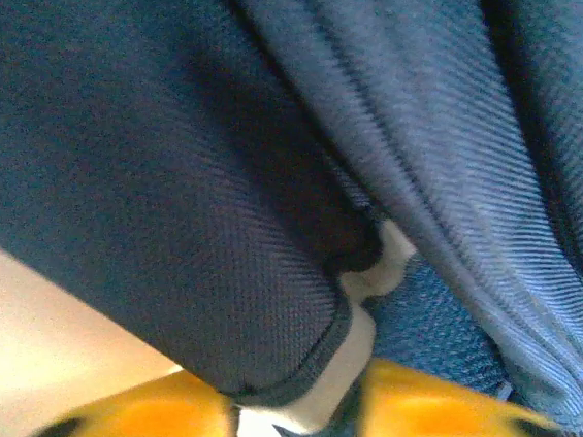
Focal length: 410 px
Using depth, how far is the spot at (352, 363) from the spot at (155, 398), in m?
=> 0.036m
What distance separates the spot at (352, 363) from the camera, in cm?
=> 7.6cm
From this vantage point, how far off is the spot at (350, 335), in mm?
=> 75mm
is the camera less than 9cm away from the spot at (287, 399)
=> yep
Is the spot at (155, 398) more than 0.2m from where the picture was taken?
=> nope
